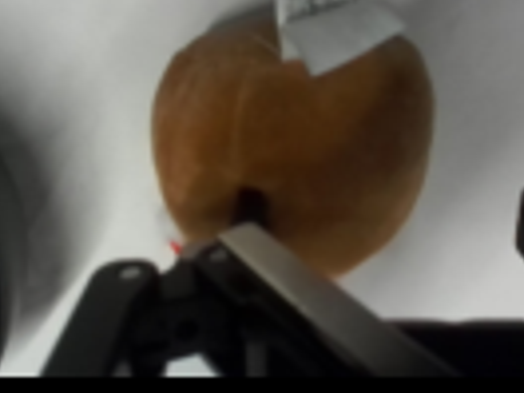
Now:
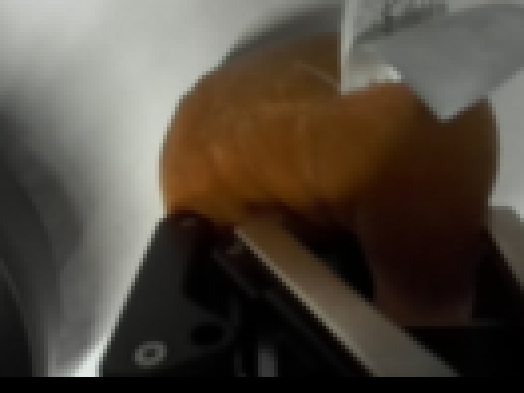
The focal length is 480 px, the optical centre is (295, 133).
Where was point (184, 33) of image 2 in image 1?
[132, 14]
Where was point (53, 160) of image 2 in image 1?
[23, 126]
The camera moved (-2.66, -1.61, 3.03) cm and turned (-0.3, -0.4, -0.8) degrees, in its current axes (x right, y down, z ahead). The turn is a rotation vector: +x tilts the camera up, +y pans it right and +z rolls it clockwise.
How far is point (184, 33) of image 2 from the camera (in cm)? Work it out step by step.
In image 1: (132, 14)
Lens distortion: small
Without the rotation = (132, 14) rotated by (0.3, 0.4, 0.8) degrees = (137, 9)
Disparity in x = 137 - 184 = -47 px
Pixels from centre = 137 - 295 = -158 px
Depth = (focal length * move right - pixels from centre * move ahead) / disparity = (480 * (-2.66) - (-158) * 3.03) / (-47) = (-1276.8 - (-478.74)) / (-47) = -798.06 / (-47) = 17.0 cm
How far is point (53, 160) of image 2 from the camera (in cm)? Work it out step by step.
In image 1: (23, 126)
Lens distortion: small
Without the rotation = (23, 126) rotated by (0.3, 0.4, 0.8) degrees = (28, 120)
Disparity in y = 120 - 160 = -40 px
Pixels from centre = 120 - 133 = -13 px
Depth = (focal length * move down - pixels from centre * move ahead) / disparity = (480 * (-1.61) - (-13) * 3.03) / (-40) = (-772.8 - (-39.39)) / (-40) = -733.41 / (-40) = 18.3 cm
